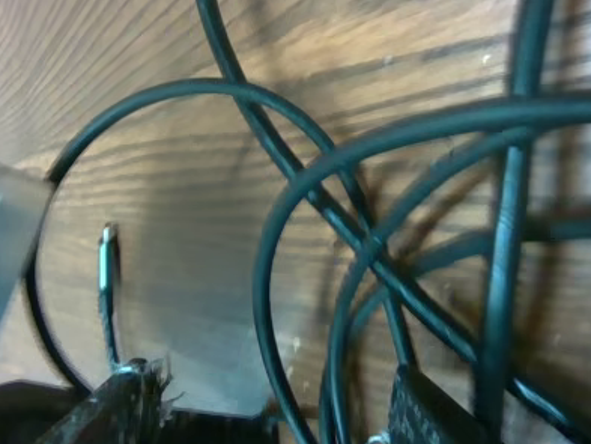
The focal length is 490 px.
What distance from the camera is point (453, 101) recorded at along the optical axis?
96 mm

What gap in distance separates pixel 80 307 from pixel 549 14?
0.840 feet

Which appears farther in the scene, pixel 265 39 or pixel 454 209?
pixel 265 39

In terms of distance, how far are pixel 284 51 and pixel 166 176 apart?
74 mm

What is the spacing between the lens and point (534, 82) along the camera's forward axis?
8.4 centimetres

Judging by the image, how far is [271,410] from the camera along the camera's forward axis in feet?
0.508

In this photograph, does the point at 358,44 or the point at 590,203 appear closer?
the point at 590,203

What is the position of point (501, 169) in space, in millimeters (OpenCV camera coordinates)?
(37, -9, 88)

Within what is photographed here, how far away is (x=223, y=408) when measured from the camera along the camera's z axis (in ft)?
0.575

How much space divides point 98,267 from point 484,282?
0.637ft

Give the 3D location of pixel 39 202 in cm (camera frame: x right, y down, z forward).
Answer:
(-4.6, -0.4, 8.6)

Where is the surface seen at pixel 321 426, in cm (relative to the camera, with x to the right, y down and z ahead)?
(0.7, 5.6, 13.6)

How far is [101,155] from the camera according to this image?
0.706 feet

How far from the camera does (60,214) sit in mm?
263

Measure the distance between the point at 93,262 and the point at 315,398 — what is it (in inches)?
5.87

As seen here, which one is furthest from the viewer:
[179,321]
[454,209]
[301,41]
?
[179,321]

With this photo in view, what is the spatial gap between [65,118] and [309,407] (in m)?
0.187

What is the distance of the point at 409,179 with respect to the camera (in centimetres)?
10.6

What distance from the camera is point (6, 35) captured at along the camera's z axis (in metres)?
0.286

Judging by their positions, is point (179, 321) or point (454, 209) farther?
point (179, 321)

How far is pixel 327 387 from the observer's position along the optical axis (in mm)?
129

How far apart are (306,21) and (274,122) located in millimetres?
27

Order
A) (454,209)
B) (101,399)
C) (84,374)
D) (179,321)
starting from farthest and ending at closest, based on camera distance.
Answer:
(84,374)
(179,321)
(454,209)
(101,399)
